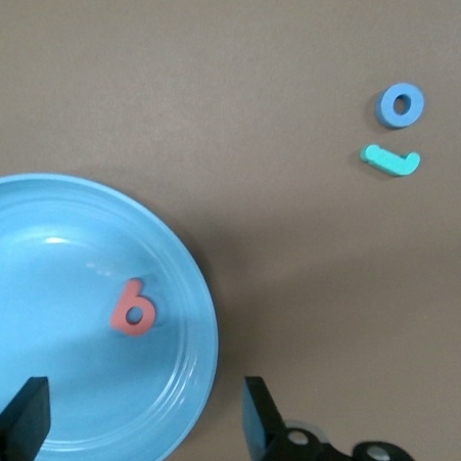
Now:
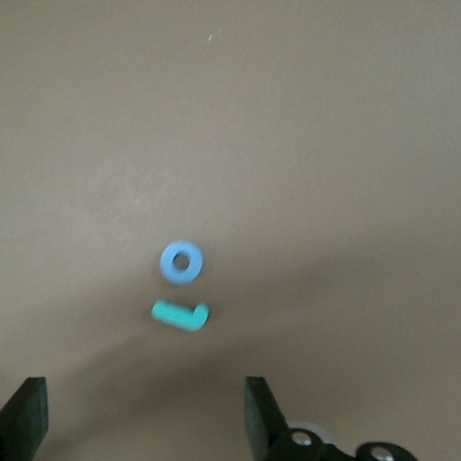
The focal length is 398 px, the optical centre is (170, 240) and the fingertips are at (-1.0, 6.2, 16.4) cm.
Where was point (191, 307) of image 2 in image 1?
[402, 154]
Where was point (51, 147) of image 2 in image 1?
out of view
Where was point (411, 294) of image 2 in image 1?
out of view
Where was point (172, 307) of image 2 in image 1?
[383, 152]
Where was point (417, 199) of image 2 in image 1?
out of view
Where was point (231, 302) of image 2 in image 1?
[440, 154]
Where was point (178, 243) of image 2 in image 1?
[402, 86]
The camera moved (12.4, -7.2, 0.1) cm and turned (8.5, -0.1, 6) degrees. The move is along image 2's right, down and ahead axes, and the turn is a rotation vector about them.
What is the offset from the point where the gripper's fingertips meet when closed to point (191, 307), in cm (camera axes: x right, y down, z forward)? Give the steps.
In image 1: (402, 154)
Lens distortion: small
With the camera's turn undone = (402, 154) rotated by (-8.5, 0.1, -6) degrees = (390, 191)
Shift in x = 390 - 191 = 199 px
Pixels from centre = 390 - 170 = 220 px
Depth = (focal length · move right - pixels from centre · move ahead) / shift = (398 · 12.4 - 220 · 0.1) / 199 = (4935.2 - 22) / 199 = 4913.2 / 199 = 24.7 cm
Right of the camera = (x - centre x) · depth / focal length = (191 - 170) · 24.7 / 398 = 1.3 cm
Down from the camera = (y - centre y) · depth / focal length = (307 - 240) · 24.7 / 398 = 4.2 cm
From the fingertips = (right, down, depth) - fingertips = (1.3, 4.2, 24.7) - (-1.0, 6.2, 16.4) = (2.3, -2.0, 8.3) cm
Would the fingertips close on that exact spot? no
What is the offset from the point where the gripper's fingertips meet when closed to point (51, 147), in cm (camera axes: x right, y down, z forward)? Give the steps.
In image 1: out of view, so can't triangulate
Estimated depth ≈ 24.4 cm
Right of the camera = (x - centre x) · depth / focal length = (51 - 170) · 24.4 / 398 = -7.3 cm
Down from the camera = (y - centre y) · depth / focal length = (147 - 240) · 24.4 / 398 = -5.7 cm
From the fingertips = (right, down, depth) - fingertips = (-7.3, -5.7, 24.4) - (-1.0, 6.2, 16.4) = (-6.3, -11.9, 8.0) cm
Would the fingertips close on that exact spot? no
